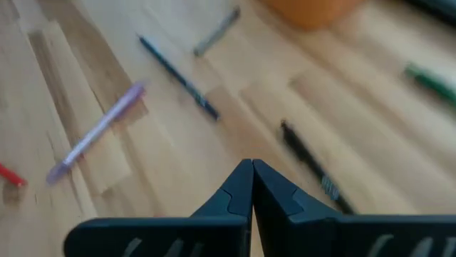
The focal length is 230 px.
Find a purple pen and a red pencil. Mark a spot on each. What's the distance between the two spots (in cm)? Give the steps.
Purple pen: at (133, 93), depth ≈ 25.9 cm
Red pencil: at (7, 173), depth ≈ 22.8 cm
Offset across the image ≈ 14.1 cm
Depth offset = 25.9 - 22.8 = 3.1 cm
Total distance = √(offset across the image² + depth offset²) = √(14.1² + 3.1²) = 14.4 cm
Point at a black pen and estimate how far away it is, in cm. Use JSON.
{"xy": [192, 90], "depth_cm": 25.5}
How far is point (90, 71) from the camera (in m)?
0.282
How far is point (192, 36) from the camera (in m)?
0.290
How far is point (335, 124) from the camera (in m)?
0.222
